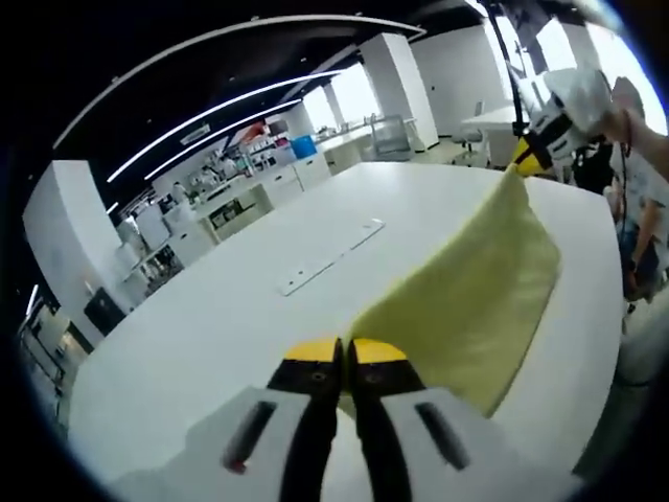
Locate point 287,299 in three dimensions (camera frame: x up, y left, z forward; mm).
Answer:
(-107, 113, 433)

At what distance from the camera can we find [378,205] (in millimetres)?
658

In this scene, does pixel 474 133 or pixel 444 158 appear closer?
pixel 474 133

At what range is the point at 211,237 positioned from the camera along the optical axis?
2.079 m

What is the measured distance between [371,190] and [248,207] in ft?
13.323

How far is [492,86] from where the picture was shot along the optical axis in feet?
8.592

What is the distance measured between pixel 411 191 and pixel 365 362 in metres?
0.657

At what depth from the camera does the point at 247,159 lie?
4634 millimetres

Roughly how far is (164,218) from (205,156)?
404.1cm

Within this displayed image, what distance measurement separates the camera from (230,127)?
188.23 inches

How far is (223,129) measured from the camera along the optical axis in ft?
15.454

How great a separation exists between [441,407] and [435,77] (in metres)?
5.312

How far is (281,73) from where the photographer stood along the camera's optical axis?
12.723 ft

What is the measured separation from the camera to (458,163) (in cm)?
277.5

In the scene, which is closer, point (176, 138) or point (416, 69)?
point (416, 69)

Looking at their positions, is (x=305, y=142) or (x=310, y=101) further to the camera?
(x=310, y=101)

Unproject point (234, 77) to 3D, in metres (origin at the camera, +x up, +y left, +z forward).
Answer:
(3.391, 2.181, 3.052)

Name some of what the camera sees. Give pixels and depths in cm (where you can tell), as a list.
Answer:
- flat white cover plate (329, 254): 52.2 cm
- white table (251, 315): 42.5 cm
- person (637, 167)
- pale yellow garment (483, 302)
